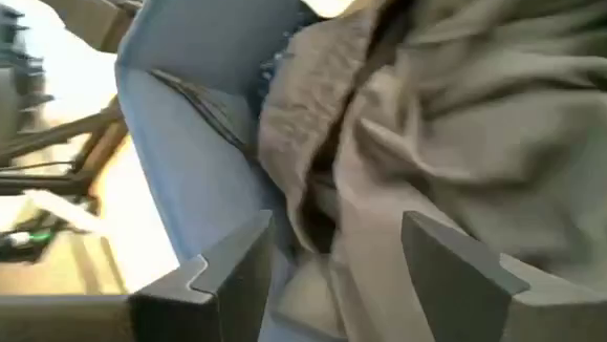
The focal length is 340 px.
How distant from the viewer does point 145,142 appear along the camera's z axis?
20.1 centimetres

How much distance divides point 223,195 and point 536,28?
0.643ft

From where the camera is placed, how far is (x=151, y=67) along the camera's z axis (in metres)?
0.232

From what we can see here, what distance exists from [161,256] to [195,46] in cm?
45.8

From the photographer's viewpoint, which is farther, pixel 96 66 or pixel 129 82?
pixel 96 66

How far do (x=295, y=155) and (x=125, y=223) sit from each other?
573 millimetres

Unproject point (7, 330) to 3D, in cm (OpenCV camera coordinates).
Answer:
(-3.1, 1.7, 3.6)

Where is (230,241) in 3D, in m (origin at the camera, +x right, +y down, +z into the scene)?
(-0.018, 0.017, 0.082)

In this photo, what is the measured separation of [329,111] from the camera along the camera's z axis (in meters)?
0.200

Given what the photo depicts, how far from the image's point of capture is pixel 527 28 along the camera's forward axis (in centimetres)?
17.0

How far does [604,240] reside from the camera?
13.5 centimetres

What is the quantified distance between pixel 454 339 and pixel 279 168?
0.160m

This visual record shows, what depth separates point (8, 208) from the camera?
0.605 metres

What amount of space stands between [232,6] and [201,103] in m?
0.071

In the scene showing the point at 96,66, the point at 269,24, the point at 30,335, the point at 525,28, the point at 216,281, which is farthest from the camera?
the point at 96,66

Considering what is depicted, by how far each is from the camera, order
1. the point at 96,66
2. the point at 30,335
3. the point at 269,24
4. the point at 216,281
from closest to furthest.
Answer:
the point at 30,335 → the point at 216,281 → the point at 269,24 → the point at 96,66

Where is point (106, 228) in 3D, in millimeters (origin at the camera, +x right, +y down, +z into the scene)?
(-404, 117, 694)

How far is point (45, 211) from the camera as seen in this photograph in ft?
2.072

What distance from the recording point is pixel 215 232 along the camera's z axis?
197 mm

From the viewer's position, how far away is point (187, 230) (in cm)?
18.6

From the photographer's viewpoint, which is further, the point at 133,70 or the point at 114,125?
the point at 114,125

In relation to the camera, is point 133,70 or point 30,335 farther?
point 133,70

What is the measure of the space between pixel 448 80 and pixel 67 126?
2.105 ft
